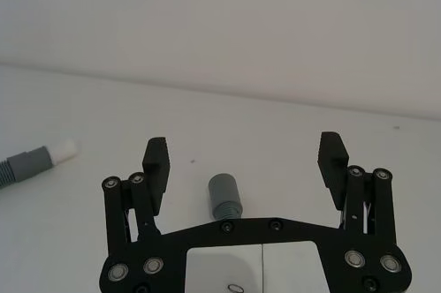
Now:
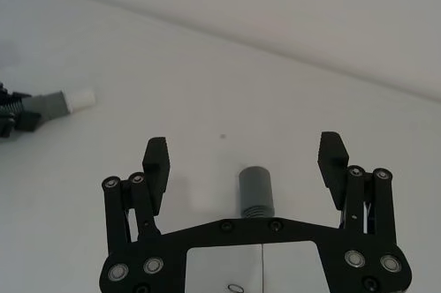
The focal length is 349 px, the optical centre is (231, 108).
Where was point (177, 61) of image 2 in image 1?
[148, 112]
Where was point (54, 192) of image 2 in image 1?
[41, 235]
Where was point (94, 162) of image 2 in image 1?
[78, 204]
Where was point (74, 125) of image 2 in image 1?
[57, 176]
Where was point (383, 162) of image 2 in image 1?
hidden
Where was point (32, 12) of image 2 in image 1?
[11, 88]
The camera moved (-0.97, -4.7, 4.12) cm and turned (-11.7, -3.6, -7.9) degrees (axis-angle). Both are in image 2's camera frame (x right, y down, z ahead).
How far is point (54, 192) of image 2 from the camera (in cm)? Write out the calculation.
Same point in image 1: (41, 235)
Lens distortion: small
With the camera's turn undone = (41, 235) rotated by (11.7, 3.6, 7.9) degrees = (66, 133)
Parallax in y = 133 − 192 = -59 px
Pixels from centre = 133 − 108 = 25 px
Depth = (focal length × move down − pixels from centre × move ahead) ÷ parallax = (349 × (-4.7) − 25 × 4.12) ÷ (-59) = (-1640.3 − 103) ÷ (-59) = -1743.3 ÷ (-59) = 29.5 cm
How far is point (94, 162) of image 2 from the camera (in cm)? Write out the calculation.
Same point in image 1: (78, 204)
Lens distortion: small
With the camera's turn undone = (78, 204) rotated by (11.7, 3.6, 7.9) degrees = (101, 110)
Parallax in y = 110 − 162 = -52 px
Pixels from centre = 110 − 108 = 2 px
Depth = (focal length × move down − pixels from centre × move ahead) ÷ parallax = (349 × (-4.7) − 2 × 4.12) ÷ (-52) = (-1640.3 − 8.24) ÷ (-52) = -1648.54 ÷ (-52) = 31.7 cm
